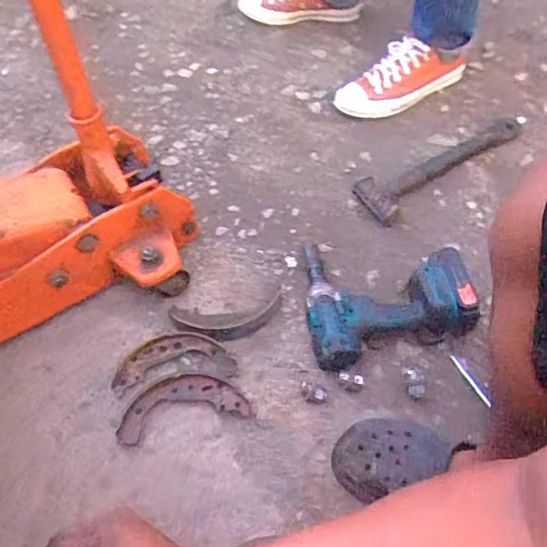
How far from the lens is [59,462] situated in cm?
71.7

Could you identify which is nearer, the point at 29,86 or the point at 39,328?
the point at 39,328

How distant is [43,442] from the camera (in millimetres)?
733

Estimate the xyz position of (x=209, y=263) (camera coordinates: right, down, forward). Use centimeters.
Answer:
(-10.5, -1.6, 85.9)

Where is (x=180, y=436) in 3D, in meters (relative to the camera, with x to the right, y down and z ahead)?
(-0.126, 0.220, 0.708)

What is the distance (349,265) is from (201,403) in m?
0.321

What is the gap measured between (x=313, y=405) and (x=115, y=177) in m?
0.415

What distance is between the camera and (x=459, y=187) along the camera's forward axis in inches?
35.99

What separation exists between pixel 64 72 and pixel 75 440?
485 mm

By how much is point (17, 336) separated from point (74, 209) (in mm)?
210

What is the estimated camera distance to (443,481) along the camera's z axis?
36.4cm

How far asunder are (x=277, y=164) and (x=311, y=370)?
16.49 inches

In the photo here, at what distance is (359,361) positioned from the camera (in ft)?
2.430

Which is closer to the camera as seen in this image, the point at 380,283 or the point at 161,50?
the point at 380,283

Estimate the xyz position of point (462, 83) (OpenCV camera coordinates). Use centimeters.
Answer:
(36.4, -36.7, 100.9)

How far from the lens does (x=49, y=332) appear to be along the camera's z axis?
786 mm

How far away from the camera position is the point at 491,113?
3.281ft

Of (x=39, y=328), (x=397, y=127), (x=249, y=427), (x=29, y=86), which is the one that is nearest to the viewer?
(x=249, y=427)

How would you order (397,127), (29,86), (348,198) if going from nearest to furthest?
(348,198) < (397,127) < (29,86)

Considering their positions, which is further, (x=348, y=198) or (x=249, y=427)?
(x=348, y=198)

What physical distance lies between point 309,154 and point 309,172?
48mm

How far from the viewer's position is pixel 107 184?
73.2cm

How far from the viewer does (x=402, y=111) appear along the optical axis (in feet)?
3.248
